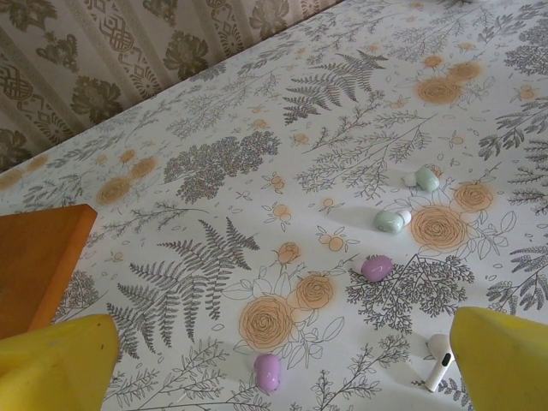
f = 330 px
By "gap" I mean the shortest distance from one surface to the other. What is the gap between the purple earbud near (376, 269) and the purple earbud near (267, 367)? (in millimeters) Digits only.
81
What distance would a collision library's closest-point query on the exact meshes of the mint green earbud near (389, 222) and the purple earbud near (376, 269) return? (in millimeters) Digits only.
24
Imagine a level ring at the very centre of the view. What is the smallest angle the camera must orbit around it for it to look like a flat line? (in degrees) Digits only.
50
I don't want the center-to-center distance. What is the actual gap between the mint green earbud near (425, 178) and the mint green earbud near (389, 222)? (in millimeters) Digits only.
29
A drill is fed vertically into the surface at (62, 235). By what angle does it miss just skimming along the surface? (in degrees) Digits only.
88
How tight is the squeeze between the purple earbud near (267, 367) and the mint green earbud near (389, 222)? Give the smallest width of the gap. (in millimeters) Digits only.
121
